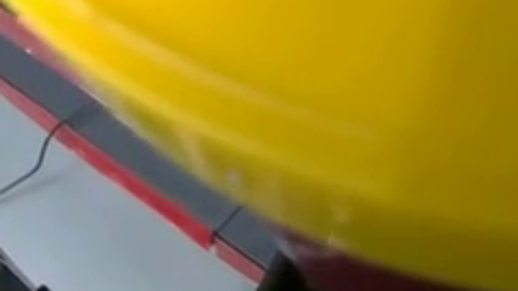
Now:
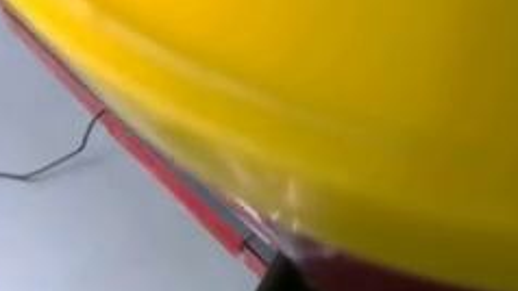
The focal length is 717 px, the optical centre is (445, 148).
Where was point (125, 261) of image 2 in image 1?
[94, 273]
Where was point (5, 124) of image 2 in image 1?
out of view
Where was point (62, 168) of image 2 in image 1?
[18, 189]
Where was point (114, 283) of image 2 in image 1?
out of view
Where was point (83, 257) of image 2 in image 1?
[50, 274]
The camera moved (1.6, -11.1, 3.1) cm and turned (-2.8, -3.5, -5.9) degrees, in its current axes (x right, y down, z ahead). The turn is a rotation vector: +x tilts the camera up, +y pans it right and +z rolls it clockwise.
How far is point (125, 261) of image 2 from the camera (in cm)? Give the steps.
In image 1: (94, 273)
Lens distortion: small
Without the rotation = (94, 273) rotated by (2.8, 3.5, 5.9) degrees = (140, 201)
Disparity in y = 201 - 261 = -60 px
Pixels from centre = 201 - 148 = 53 px
Depth = (focal length * move down - pixels from centre * move ahead) / disparity = (717 * (-11.1) - 53 * 3.1) / (-60) = (-7958.7 - 164.3) / (-60) = -8123 / (-60) = 135.4 cm
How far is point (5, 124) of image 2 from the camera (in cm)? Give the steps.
In image 1: out of view, so can't triangulate
Estimated depth ~ 149.5 cm
